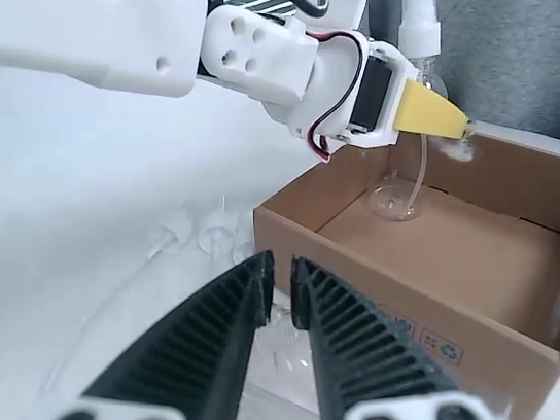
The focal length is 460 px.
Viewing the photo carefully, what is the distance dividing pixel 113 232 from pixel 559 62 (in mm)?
437

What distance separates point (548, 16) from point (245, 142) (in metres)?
0.314

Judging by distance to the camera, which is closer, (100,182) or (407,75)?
(407,75)

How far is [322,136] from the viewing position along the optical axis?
224mm

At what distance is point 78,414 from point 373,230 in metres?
0.296

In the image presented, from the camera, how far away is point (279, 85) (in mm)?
198

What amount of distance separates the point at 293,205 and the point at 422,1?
147mm

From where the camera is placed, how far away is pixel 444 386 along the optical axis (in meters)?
0.087

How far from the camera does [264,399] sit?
0.243 metres

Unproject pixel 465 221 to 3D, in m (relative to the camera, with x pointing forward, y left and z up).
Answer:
(0.354, -0.144, -0.009)

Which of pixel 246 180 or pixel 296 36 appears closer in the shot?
pixel 296 36

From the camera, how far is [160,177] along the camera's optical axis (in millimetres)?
433

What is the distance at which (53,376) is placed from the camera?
262 millimetres

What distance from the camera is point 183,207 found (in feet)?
1.299

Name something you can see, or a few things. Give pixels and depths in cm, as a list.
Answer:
- cardboard box (408,305): 22.4 cm

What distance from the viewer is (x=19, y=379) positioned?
0.855 ft

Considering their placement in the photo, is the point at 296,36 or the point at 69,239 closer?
the point at 296,36

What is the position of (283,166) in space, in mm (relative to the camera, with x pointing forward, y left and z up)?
(444, -3, 42)
